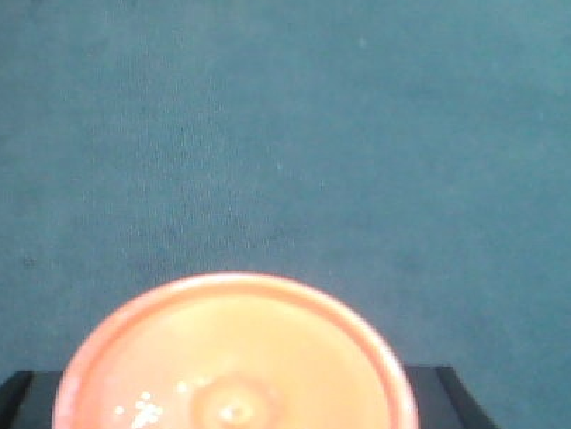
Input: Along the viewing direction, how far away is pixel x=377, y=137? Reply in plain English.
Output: It's about 58.8 centimetres away.
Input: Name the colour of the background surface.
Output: The surface is a dark teal or blue-green.
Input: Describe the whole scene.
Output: A round, shiny orange object with a raised rim and a small bump in its middle sits at the bottom of the view, with dark gripper parts on either side of it. Behind it is a plain teal surface with a few faint specks.
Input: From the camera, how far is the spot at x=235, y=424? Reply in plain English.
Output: It's roughly 8.8 centimetres from the lens.
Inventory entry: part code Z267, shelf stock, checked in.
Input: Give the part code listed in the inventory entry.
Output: Z267
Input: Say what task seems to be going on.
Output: A gripper seems to be holding or about to grasp a round orange object over a plain surface.
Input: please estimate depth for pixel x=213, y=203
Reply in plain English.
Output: Around 52.9 centimetres.
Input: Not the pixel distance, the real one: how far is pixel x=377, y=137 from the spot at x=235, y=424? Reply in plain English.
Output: Close to 51.5 centimetres.
